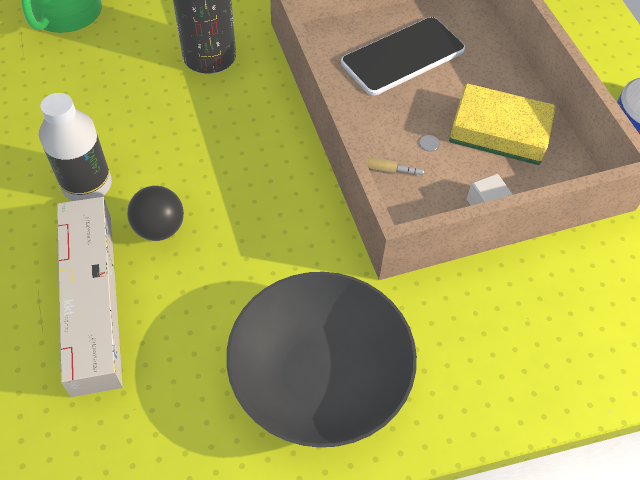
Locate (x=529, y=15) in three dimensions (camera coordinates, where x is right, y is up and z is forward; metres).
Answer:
(0.253, 0.271, 0.918)

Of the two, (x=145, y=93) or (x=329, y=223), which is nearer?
(x=329, y=223)

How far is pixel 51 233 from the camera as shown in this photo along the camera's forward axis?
0.797 metres

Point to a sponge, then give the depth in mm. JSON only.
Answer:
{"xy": [503, 124], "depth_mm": 849}

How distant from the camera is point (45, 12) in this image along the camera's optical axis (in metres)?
0.936

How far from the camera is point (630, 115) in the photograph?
86.7cm

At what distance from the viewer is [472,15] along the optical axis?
99.4 cm

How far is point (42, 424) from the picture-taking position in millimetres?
685

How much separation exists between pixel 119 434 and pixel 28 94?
0.444m

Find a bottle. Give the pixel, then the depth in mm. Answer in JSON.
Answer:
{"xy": [73, 149], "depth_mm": 748}

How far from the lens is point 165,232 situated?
2.507 feet

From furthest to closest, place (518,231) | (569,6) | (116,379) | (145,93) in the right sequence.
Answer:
(569,6), (145,93), (518,231), (116,379)

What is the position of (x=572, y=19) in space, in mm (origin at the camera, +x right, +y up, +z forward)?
(332, 290, 999)

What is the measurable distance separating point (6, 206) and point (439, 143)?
0.481m

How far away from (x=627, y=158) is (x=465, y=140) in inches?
6.79

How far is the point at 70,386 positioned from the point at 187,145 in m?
0.311

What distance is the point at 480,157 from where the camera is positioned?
2.834 ft

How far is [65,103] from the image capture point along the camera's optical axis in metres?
0.731

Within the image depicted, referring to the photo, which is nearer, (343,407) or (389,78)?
(343,407)
